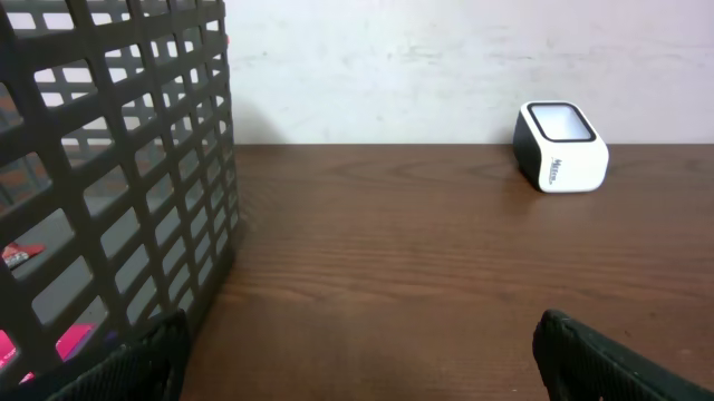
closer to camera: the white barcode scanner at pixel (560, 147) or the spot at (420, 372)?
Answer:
The spot at (420, 372).
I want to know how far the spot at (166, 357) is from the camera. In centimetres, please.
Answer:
~8.8 centimetres.
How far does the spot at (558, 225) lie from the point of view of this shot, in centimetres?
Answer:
~41.2 centimetres.
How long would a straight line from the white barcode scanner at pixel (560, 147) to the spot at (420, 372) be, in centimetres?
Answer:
~33.5 centimetres.
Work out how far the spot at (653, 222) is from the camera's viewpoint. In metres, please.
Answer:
~0.418 metres.
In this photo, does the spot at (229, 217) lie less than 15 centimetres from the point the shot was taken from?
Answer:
No.
